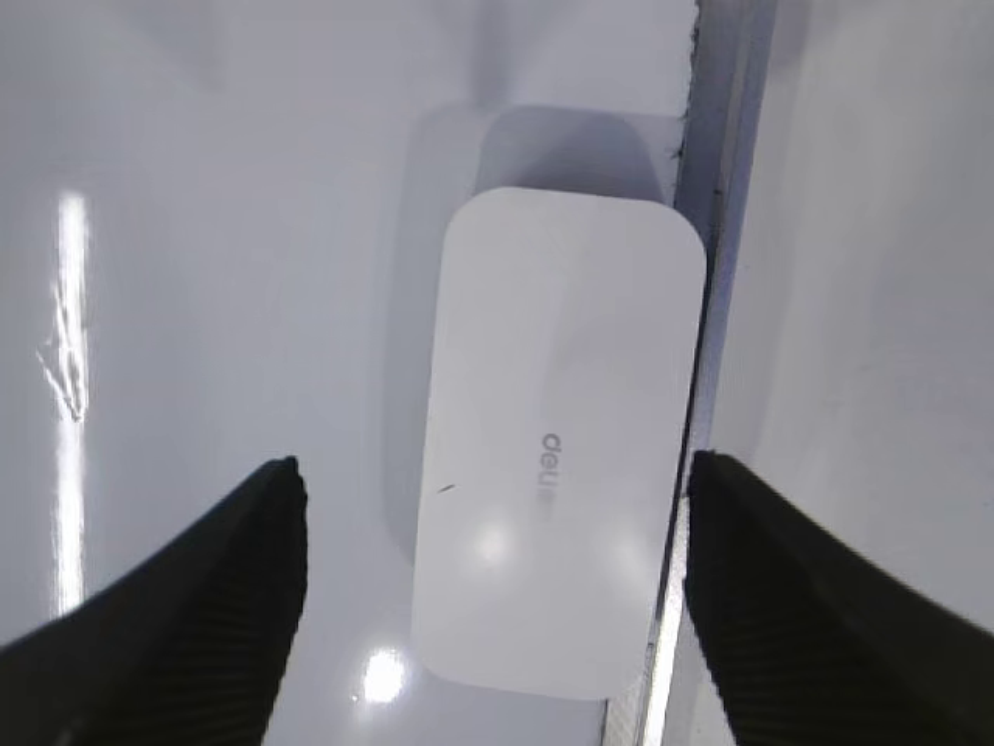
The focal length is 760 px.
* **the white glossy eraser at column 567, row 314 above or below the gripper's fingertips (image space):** Above.
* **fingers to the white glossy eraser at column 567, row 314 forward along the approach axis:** 3 inches.
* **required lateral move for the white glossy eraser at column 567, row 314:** Right.
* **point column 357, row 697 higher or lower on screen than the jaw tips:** Lower.
